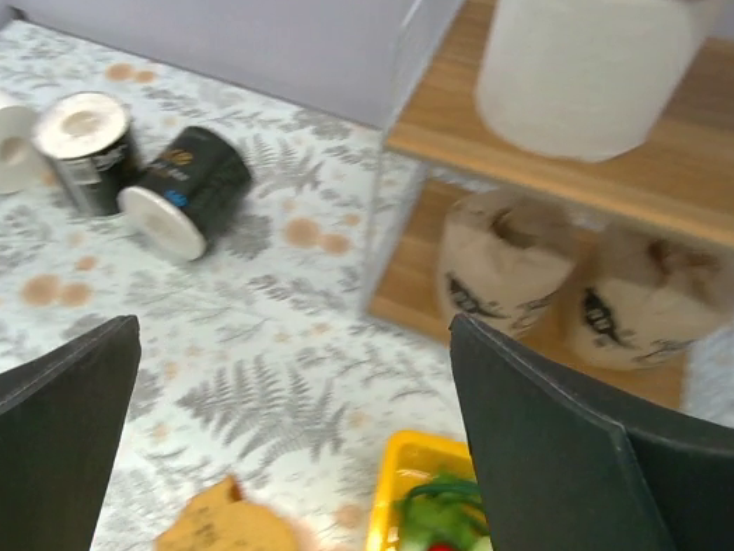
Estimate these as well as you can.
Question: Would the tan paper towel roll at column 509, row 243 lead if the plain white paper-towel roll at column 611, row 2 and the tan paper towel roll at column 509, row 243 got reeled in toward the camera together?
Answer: no

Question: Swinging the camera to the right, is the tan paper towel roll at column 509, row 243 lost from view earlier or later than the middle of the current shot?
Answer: later

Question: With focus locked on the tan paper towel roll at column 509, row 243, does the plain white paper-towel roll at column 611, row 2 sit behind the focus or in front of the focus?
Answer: in front of the focus

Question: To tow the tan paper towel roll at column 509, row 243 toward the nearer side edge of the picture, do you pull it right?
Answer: yes

